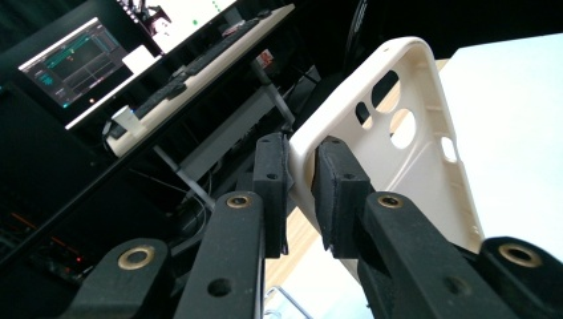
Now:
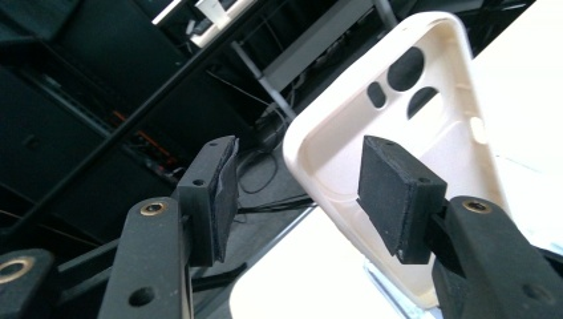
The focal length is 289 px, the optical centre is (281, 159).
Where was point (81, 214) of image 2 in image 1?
out of view
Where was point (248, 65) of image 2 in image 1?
[166, 160]
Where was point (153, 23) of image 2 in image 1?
[65, 128]
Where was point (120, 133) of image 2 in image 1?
[21, 250]
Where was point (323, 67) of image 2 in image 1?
[238, 152]
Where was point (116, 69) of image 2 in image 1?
[19, 171]
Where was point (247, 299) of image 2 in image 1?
out of view
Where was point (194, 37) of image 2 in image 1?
[110, 140]
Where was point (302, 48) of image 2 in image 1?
[216, 142]
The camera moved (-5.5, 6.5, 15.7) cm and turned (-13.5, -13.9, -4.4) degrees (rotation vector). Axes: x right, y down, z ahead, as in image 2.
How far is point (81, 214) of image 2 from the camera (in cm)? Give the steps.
In image 1: out of view, so can't triangulate
Estimated depth: about 108.5 cm
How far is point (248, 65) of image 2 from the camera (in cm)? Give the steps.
In image 1: (166, 160)
Lens distortion: small
Corrected for the turn = (166, 160) rotated by (13.5, 13.9, 4.4) degrees = (242, 87)
Disparity in y = 87 - 65 = 22 px
Pixels from centre = 87 - 159 = -72 px
Depth = (focal length * move down - pixels from centre * move ahead) / disparity = (289 * 6.5 - (-72) * 15.7) / 22 = (1878.5 - (-1130.4)) / 22 = 3008.9 / 22 = 136.8 cm
